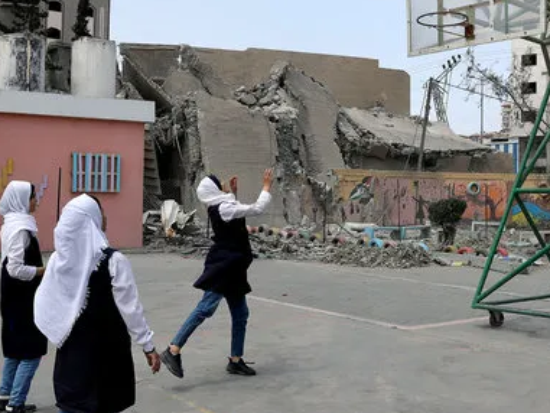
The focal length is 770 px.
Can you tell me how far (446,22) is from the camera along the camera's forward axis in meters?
9.95

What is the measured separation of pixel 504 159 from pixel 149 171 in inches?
828

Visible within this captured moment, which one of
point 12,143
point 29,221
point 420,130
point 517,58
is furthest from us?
point 517,58

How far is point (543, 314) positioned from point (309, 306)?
361 centimetres

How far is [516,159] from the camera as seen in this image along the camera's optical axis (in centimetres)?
4902

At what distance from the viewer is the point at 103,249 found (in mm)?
4024

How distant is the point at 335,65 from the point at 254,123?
14928 mm

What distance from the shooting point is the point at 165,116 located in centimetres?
2913

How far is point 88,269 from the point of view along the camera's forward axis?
398 centimetres

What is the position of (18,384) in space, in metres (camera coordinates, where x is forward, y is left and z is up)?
(5.31, 1.71, -1.20)

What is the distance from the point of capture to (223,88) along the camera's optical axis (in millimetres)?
33262

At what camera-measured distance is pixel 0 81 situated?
64.2ft

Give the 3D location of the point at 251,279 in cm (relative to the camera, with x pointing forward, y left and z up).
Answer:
(1417, 42, -133)

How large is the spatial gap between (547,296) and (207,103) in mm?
20382

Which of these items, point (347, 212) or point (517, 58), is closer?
point (347, 212)

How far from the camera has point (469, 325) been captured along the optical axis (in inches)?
367

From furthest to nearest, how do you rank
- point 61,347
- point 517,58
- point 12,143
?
point 517,58
point 12,143
point 61,347

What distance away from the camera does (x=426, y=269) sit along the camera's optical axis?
1631 centimetres

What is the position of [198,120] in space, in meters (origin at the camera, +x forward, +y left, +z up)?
(27.92, 2.72, 3.08)

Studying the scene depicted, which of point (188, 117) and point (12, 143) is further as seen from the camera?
point (188, 117)

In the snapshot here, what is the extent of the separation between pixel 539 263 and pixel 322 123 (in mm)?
16481

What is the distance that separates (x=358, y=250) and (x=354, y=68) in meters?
26.8
